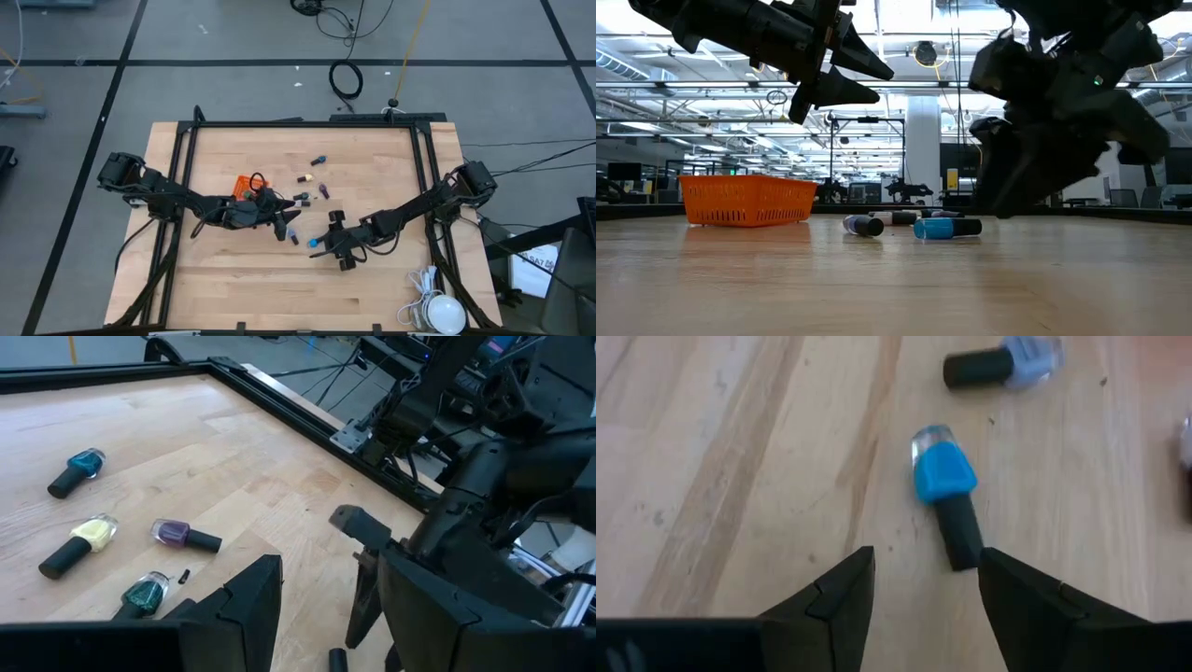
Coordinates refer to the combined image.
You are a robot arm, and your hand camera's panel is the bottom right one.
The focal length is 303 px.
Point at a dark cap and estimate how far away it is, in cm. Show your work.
Pixel: (958, 537)
Opposite edges: (950, 496), (971, 568)
Apparent size = √((971 - 950)² + (568 - 496)²) = 75 px
Actual size ≈ 3.1 cm
Distance = focal length × actual size / apparent size = 303 × 3.1 / 75 = 12.5 cm
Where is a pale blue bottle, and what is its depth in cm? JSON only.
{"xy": [1005, 363], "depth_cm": 14.6}
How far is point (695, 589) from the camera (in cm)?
11.4
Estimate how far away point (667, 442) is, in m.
0.128
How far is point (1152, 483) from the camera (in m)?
0.154
